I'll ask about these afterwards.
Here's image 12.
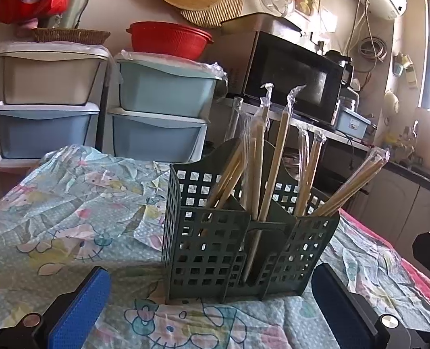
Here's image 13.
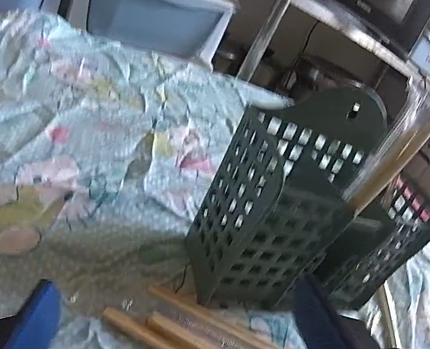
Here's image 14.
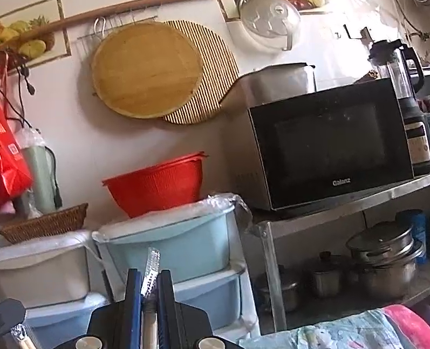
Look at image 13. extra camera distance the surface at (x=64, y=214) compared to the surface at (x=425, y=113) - 10.0 centimeters
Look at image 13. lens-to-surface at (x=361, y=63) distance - 159.0 centimeters
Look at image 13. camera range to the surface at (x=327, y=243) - 22.8 centimeters
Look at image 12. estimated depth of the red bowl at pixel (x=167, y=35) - 66.4 centimeters
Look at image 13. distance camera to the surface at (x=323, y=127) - 26.0 centimeters
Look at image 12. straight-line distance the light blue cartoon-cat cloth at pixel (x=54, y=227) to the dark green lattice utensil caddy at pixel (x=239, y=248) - 23.9 centimeters
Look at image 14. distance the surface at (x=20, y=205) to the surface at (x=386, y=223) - 124.2 centimeters
